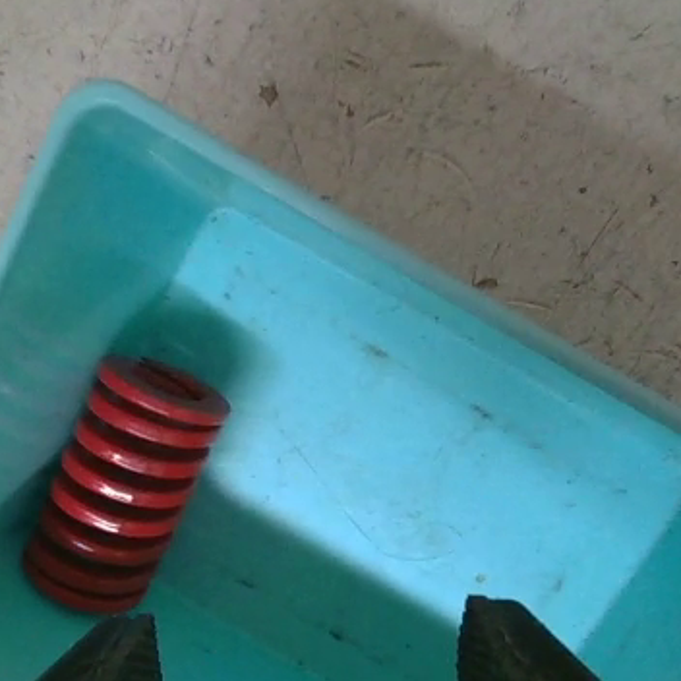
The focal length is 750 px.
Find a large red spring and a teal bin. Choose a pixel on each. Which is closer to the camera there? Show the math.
Large red spring: at (149, 424), depth ≈ 15.3 cm
Teal bin: at (420, 453), depth ≈ 17.5 cm
Compare the depths: 15.3 < 17.5
Closer: large red spring
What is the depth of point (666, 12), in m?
0.156
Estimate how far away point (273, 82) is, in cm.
16.7
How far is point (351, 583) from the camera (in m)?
0.181
